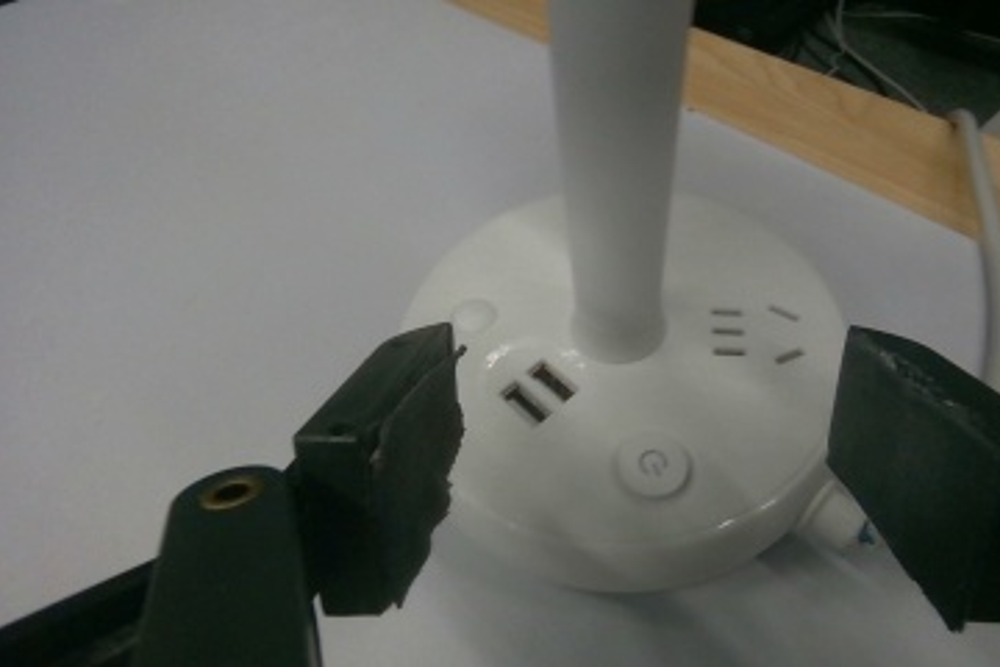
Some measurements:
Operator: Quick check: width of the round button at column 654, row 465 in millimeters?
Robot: 16mm
